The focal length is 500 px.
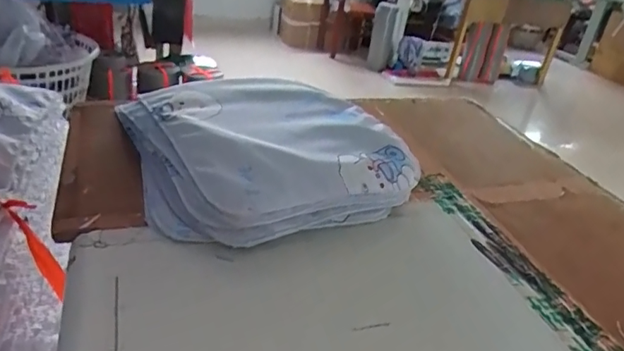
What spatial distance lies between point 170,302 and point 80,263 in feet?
0.369

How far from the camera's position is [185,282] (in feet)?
1.893

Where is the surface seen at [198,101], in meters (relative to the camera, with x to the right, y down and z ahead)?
(-0.177, -0.116, 0.771)

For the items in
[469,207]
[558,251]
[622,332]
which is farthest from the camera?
[469,207]

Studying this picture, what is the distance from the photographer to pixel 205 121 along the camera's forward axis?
73.9 cm

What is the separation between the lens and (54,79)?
1.457 m

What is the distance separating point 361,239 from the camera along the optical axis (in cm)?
65.1

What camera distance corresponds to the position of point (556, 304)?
0.572m

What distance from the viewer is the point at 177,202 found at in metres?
0.626

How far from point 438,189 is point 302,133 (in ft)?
0.757

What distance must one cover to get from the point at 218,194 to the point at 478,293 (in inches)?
13.08

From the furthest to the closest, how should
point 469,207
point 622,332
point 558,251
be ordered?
point 469,207, point 558,251, point 622,332

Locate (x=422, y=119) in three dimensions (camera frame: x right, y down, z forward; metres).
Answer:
(0.235, -0.119, 1.055)

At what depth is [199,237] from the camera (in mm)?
583

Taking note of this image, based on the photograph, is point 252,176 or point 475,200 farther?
point 475,200

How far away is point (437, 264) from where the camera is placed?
0.631 metres

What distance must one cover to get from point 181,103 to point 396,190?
356mm

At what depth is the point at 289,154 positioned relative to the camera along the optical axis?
630 mm

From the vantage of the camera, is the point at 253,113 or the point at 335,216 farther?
the point at 253,113

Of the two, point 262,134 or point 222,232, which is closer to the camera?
point 222,232

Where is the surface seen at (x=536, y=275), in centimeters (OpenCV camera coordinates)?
(27.9, 12.4, 61.6)

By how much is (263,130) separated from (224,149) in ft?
0.373

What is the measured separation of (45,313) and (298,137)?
1.815ft
